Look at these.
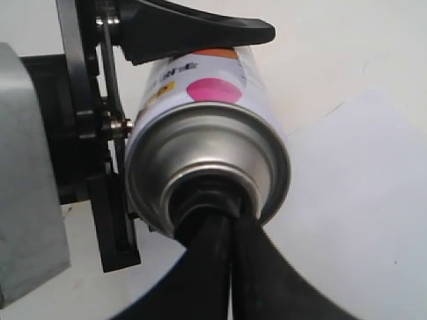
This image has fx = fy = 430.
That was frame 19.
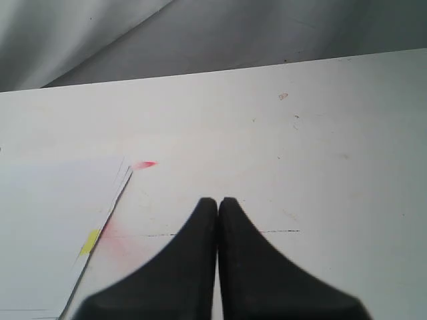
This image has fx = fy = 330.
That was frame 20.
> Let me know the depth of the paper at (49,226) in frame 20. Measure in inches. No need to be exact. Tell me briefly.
Roughly 14 inches from the viewpoint.
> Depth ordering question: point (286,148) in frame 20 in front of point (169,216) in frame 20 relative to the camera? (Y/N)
N
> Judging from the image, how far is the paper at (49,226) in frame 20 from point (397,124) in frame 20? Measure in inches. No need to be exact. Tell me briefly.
About 17 inches, straight-line.
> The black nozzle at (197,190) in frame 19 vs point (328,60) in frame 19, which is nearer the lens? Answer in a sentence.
That would be the black nozzle at (197,190) in frame 19.
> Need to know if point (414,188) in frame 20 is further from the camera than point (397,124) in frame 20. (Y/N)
N
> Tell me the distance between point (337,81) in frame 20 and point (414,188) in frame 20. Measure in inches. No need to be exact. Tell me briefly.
Estimated: 10 inches.
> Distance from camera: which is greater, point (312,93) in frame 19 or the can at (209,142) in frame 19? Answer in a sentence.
Point (312,93) in frame 19 is deeper.
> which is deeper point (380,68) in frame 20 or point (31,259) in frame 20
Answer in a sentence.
It would be point (380,68) in frame 20.
